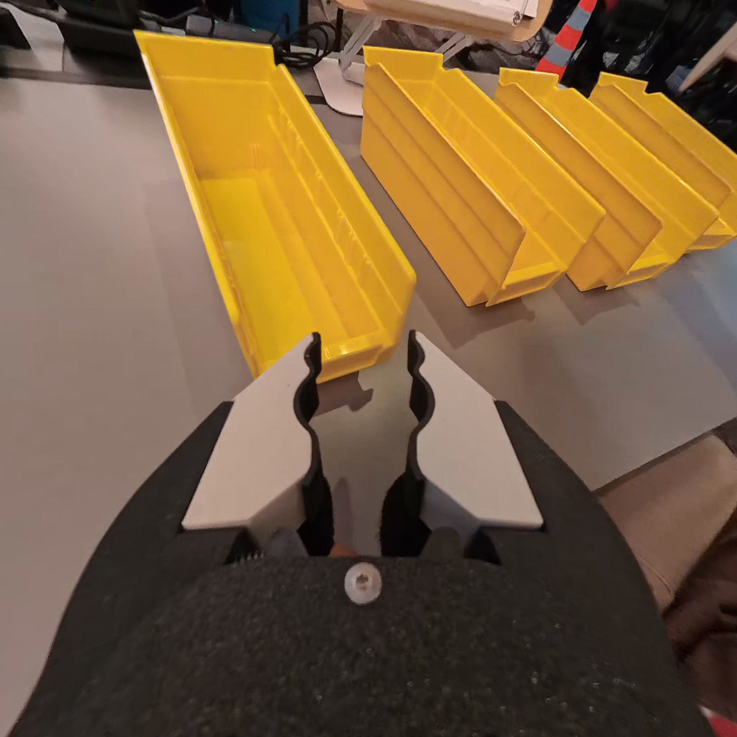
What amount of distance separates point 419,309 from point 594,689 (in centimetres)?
28.6

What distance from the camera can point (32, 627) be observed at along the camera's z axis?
0.15 m

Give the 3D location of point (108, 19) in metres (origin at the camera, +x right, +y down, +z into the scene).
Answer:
(-0.308, -0.414, 0.366)

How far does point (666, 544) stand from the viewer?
27.8 centimetres

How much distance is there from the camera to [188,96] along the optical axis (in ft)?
0.90

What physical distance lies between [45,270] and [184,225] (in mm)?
110

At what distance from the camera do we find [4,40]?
0.35 metres

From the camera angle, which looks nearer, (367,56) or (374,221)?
(374,221)

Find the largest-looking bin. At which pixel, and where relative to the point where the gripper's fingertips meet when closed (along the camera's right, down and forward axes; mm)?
(255,207), offset (-117, -152, 168)

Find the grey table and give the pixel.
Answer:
(91, 247)

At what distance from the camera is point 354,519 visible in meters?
0.21

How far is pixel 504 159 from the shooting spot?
326 mm

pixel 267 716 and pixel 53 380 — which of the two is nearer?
pixel 267 716

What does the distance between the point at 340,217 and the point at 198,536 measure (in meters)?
0.23

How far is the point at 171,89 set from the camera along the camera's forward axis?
0.27 meters

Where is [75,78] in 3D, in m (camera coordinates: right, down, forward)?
(-0.336, -0.332, 0.354)

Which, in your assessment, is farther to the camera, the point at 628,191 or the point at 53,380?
the point at 628,191

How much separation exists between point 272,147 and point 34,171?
21.3cm

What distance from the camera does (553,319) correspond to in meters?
0.34
